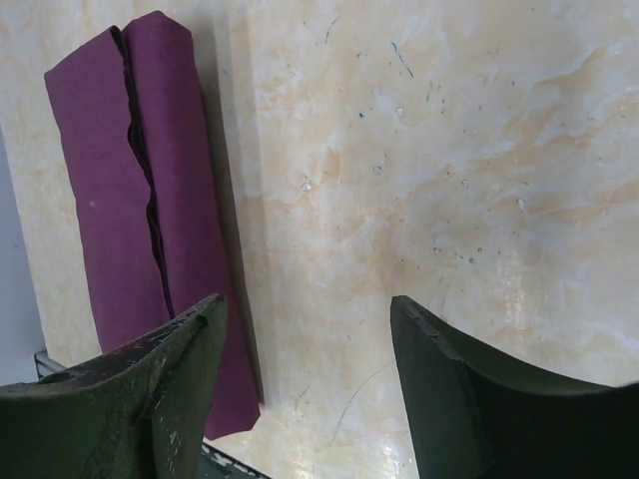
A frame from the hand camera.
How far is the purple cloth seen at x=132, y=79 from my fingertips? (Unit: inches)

about 8.9 inches

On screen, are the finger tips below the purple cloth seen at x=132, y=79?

yes

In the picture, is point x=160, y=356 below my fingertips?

yes

